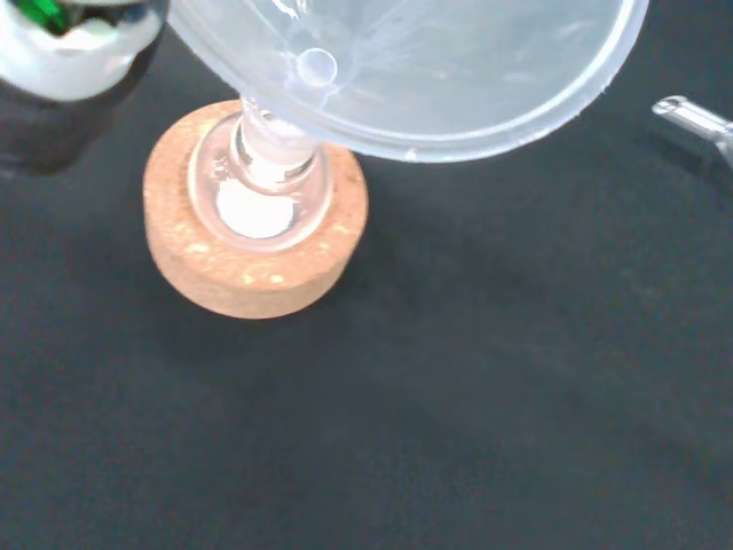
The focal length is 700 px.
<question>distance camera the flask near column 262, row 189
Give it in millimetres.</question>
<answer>I'd say 225 mm.</answer>
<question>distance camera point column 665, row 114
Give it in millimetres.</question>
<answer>I'd say 353 mm.</answer>
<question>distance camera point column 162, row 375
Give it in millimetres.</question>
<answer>I'd say 241 mm.</answer>
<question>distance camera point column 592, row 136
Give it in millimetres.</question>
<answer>I'd say 337 mm.</answer>
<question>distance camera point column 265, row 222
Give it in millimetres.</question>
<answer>I'd say 234 mm.</answer>
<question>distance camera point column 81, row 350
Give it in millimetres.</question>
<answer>I'd say 238 mm.</answer>
